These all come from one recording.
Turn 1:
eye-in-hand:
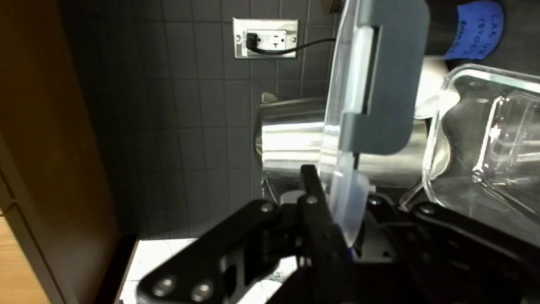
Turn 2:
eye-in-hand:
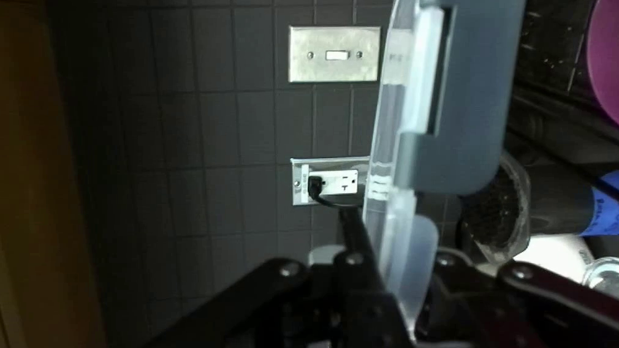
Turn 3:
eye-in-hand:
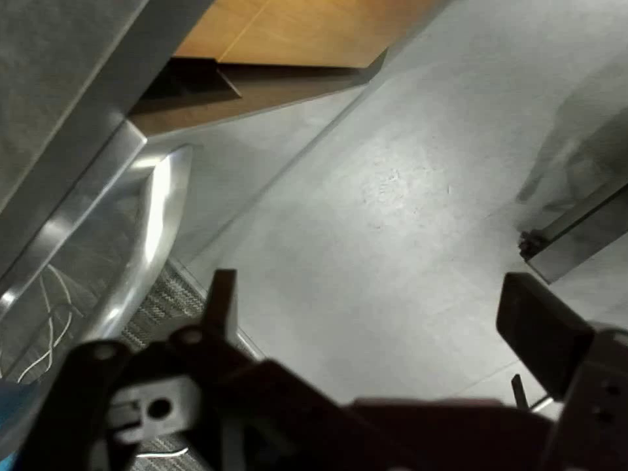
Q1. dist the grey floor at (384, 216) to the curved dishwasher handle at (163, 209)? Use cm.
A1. roughly 79.8 cm

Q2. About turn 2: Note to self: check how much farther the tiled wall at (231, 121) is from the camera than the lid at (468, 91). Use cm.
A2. roughly 45.6 cm

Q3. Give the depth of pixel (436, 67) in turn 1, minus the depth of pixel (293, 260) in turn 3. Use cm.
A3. -79.7 cm

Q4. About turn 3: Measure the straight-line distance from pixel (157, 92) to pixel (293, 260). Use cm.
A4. roughly 90.6 cm

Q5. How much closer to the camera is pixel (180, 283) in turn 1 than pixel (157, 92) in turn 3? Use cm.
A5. 16.2 cm

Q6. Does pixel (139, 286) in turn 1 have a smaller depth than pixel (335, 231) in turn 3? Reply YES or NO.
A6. YES

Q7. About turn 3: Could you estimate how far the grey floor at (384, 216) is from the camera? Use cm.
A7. roughly 102.8 cm

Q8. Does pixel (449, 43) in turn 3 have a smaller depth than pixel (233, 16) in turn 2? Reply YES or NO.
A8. NO

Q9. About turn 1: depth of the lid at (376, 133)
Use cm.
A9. roughly 12.4 cm

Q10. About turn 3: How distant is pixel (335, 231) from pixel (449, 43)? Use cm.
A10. roughly 43.6 cm

